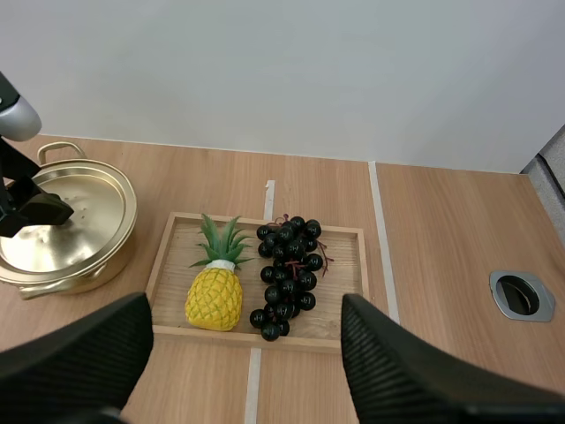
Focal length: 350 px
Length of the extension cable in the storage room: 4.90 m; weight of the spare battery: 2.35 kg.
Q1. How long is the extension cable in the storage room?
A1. The extension cable is 4.90 m long.

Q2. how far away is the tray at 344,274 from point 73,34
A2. About 449mm.

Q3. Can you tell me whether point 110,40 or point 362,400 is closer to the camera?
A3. It looks like point 362,400 is nearer.

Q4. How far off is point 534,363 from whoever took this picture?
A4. Its depth is about 396mm.

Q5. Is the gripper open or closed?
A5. It is open.

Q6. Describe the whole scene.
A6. A wooden tray holding a toy pineapple and a bunch of dark grapes sits on a wood-grain table in front of a plain pale wall or panel. To its left is a gold-coloured pot with its lid on, partly hidden by a black and grey device at the edge of the view. Dark gripper fingers reach in from the bottom, and a metal-rimmed opening is set in the surface on the right.

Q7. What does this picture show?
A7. It shows a view past dark gripper fingers of a wooden tray with a toy pineapple and dark grapes, next to a gold-coloured lidded pot on a wooden table.

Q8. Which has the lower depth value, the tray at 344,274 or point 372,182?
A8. That would be the tray at 344,274.

